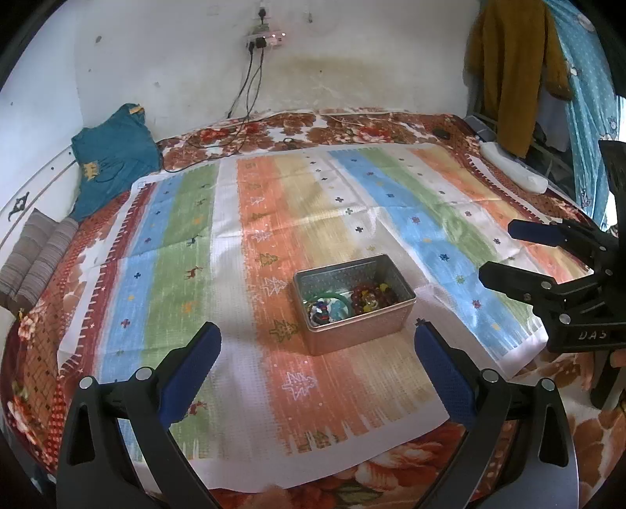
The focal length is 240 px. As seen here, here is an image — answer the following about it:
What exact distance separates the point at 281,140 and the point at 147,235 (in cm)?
61.5

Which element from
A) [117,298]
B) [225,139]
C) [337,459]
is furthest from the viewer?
[225,139]

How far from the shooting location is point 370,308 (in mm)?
349

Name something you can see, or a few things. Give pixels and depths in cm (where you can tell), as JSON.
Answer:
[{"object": "open metal tin", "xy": [360, 331], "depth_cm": 28.3}, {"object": "dark red bead bracelet", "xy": [372, 298]}, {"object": "floral bedspread", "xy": [352, 125], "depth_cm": 93.2}, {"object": "striped cushion", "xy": [35, 251]}, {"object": "green bangle", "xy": [334, 296]}, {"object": "striped mat", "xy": [274, 196], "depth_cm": 57.2}]

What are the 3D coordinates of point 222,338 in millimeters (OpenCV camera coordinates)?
(-130, 110, 301)

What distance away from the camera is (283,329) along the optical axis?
0.320 meters

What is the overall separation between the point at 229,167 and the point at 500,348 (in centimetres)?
82.6

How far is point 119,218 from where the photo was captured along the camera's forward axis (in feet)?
1.728

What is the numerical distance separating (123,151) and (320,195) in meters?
0.833

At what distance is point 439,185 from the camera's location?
65.4cm

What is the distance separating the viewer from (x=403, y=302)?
0.910ft

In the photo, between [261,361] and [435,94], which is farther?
[435,94]

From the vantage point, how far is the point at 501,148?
0.817m

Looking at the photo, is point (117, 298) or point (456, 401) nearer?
point (456, 401)

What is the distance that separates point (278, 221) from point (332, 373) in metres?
0.330

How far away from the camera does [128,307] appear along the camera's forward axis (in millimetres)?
325

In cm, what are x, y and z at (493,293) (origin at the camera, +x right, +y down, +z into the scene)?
(33.2, 6.7, 36.2)

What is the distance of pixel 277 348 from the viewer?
298 millimetres
